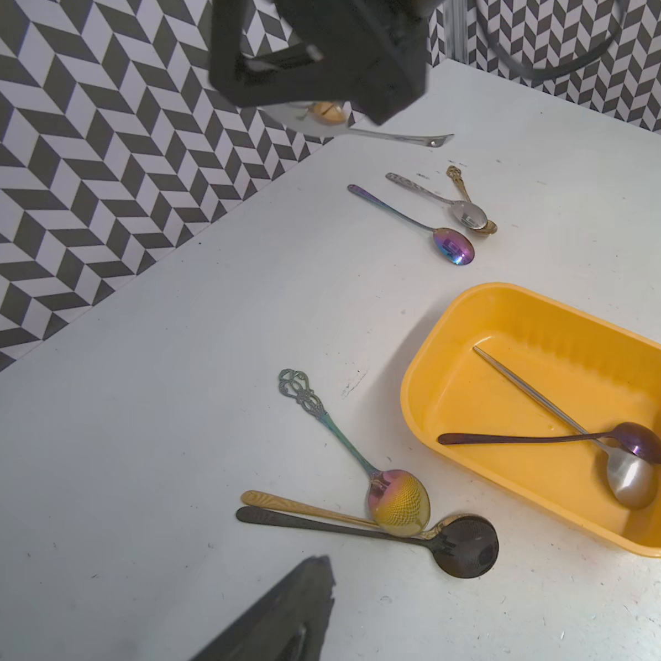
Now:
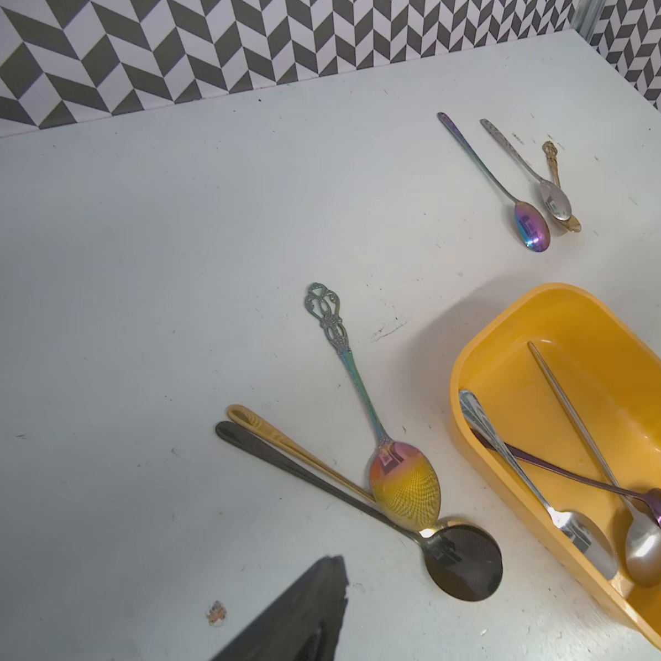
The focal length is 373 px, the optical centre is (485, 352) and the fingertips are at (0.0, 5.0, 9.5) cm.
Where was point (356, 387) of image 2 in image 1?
[339, 440]
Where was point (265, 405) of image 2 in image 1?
[270, 483]
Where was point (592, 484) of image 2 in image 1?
[564, 441]
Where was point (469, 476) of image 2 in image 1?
[455, 476]
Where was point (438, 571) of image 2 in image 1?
[445, 562]
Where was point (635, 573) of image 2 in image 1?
[627, 501]
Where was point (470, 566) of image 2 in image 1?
[465, 548]
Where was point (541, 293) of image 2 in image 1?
[463, 300]
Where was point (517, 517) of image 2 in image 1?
[506, 495]
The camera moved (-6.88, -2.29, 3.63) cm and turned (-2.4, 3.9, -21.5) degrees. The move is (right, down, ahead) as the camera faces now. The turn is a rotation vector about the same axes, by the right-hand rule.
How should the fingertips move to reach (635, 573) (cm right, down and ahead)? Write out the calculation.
Same point in image 1: (627, 501)
Lens distortion: small
Without the rotation = (627, 501) rotated by (2.4, -3.9, 21.5) degrees = (538, 516)
Parallax in x = 538 − 635 = -97 px
Pixels from centre = 538 − 485 = 53 px
Depth = (focal length × move right − pixels from centre × move ahead) ÷ parallax = (373 × (-6.88) − 53 × 3.63) ÷ (-97) = (-2566.24 − 192.39) ÷ (-97) = -2758.63 ÷ (-97) = 28.4 cm
Right of the camera ≈ 11.4 cm
Down from the camera ≈ 15.6 cm
From the fingertips = (right, down, depth) − fingertips = (11.4, 15.6, 28.4) − (0.0, 5.0, 9.5) = (11.4, 10.6, 18.9) cm
Between the fingers? no
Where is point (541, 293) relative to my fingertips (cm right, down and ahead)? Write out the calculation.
Same point in image 1: (463, 300)
Lens distortion: small
Without the rotation = (463, 300) rotated by (2.4, -3.9, 21.5) degrees = (462, 275)
Parallax in x = 462 − 541 = -79 px
Pixels from centre = 462 − 485 = -23 px
Depth = (focal length × move right − pixels from centre × move ahead) ÷ parallax = (373 × (-6.88) − (-23) × 3.63) ÷ (-79) = (-2566.24 − (-83.49)) ÷ (-79) = -2482.75 ÷ (-79) = 31.4 cm
Right of the camera ≈ 4.8 cm
Down from the camera ≈ -4.7 cm
From the fingertips = (right, down, depth) − fingertips = (4.8, -4.7, 31.4) − (0.0, 5.0, 9.5) = (4.8, -9.7, 21.9) cm
Between the fingers? no
